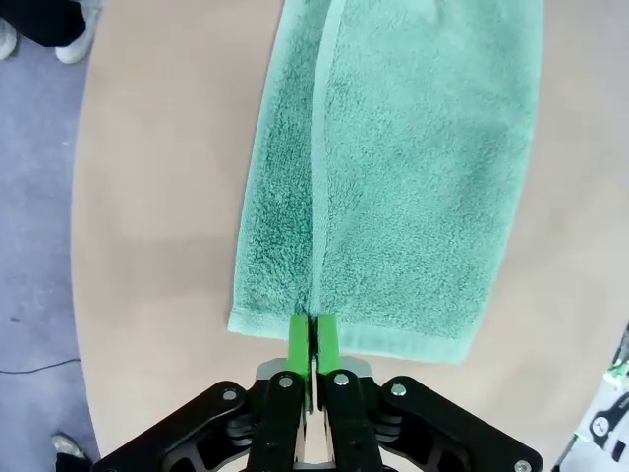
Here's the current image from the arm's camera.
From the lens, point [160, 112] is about 6.8 in away.
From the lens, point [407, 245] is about 8.8 in away.
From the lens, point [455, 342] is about 10.0 in away.
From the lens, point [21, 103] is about 32.0 in away.
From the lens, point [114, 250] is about 7.3 in away.
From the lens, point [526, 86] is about 8.3 in away.
